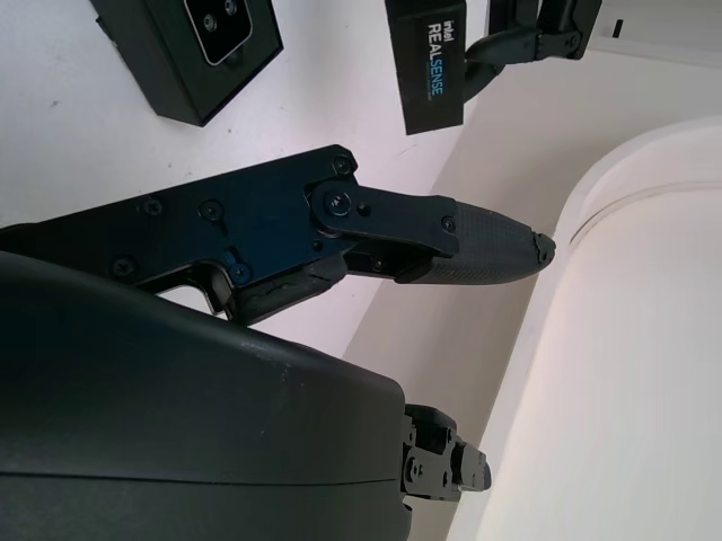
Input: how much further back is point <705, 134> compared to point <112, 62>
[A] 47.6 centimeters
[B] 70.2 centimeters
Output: B
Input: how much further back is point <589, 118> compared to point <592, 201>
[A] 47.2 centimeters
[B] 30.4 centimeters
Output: B
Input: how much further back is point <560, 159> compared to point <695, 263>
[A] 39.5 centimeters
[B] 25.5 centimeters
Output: B
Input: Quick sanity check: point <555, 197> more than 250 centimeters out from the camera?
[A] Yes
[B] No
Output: B
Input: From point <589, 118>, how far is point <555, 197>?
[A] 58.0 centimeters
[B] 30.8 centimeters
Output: B
